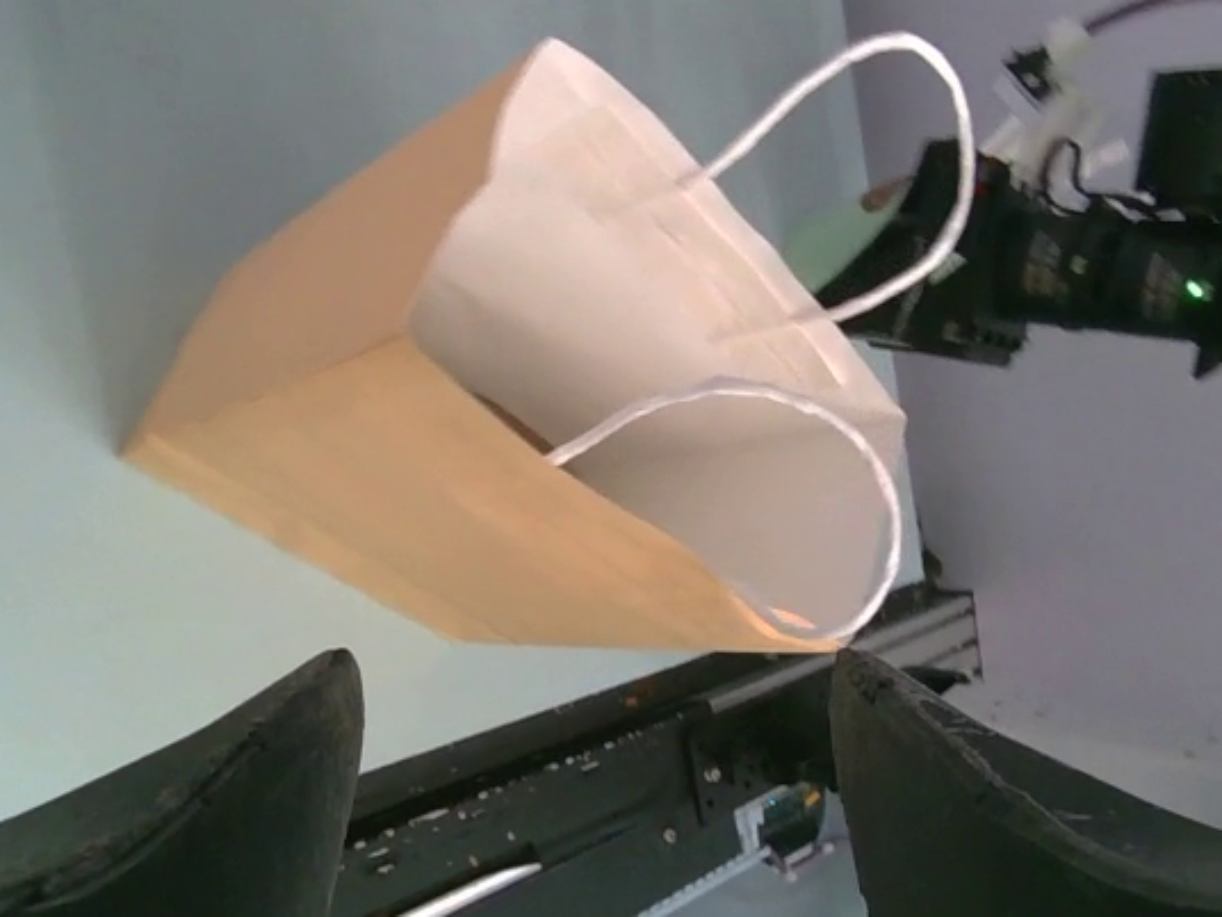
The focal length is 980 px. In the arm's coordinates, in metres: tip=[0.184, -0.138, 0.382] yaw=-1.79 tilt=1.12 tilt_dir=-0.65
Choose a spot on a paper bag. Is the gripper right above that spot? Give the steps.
Paper bag: at (523, 398)
Where the gripper would land: (52, 646)
Gap right in the picture ≈ 0.195 m
Gap up in the picture ≈ 0.124 m
Picture right, in the arm's axes = (cos(yaw), sin(yaw)) = (cos(-1.79), sin(-1.79)) = (-0.217, -0.976)
Picture up, in the arm's axes = (-sin(yaw), cos(yaw)) = (0.976, -0.217)
Move = gap right × picture right + gap up × picture up = 0.195 × (-0.217, -0.976) + 0.124 × (0.976, -0.217) = (0.079, -0.217) m
Target = tip + move = (0.184, -0.138) + (0.079, -0.217) = (0.263, -0.355) m
Length of the move = √(0.079² + (-0.217)²) = 0.231 m
Lined up (within 0.02 m)? 0.231 ≥ 0.02, so no
